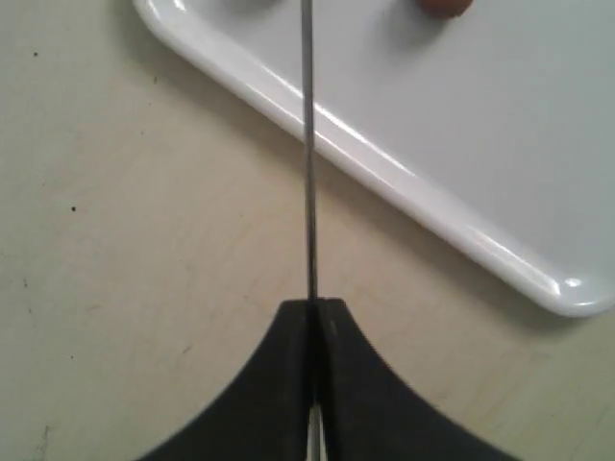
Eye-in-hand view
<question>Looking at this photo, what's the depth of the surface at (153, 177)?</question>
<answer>20.4 cm</answer>
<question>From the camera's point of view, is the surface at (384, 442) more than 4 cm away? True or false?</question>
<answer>true</answer>
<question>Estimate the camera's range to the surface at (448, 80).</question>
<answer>20.5 cm</answer>
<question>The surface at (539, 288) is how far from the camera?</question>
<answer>21.4 cm</answer>
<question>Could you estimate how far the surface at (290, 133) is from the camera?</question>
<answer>20.4 cm</answer>
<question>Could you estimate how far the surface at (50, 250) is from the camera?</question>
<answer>20.5 cm</answer>
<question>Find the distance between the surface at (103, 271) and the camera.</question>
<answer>20.8 cm</answer>
